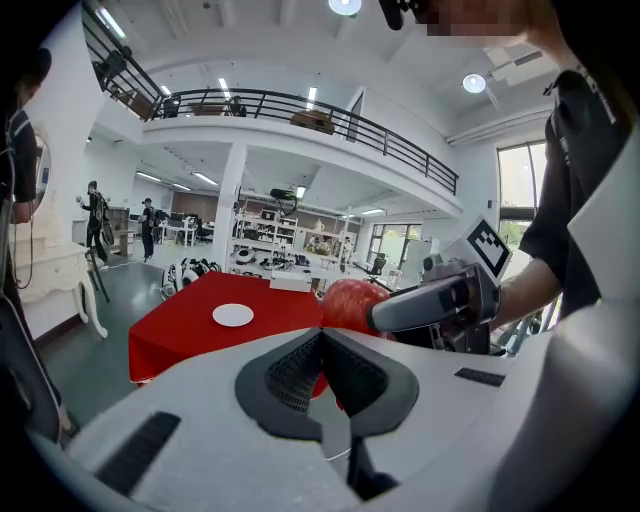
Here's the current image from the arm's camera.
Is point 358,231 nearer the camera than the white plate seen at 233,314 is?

no

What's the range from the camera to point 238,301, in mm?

636 millimeters

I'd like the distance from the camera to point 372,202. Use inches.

177.3 inches

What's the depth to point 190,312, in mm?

449 millimeters

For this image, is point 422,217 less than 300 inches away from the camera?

yes

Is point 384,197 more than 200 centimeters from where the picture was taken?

yes

